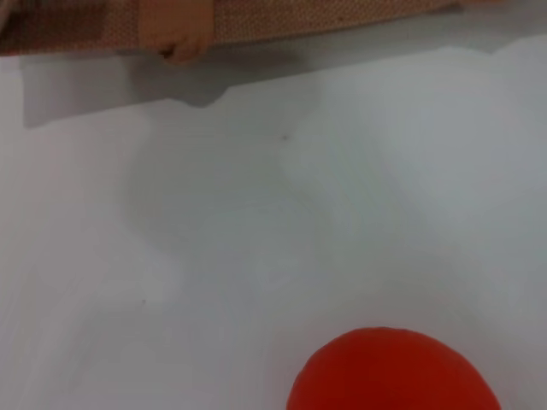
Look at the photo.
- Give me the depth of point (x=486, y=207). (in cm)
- Roughly 25.7 cm.
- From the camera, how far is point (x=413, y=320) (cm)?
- Roughly 24.2 cm.
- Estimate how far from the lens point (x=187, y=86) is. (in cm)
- Roughly 29.0 cm.
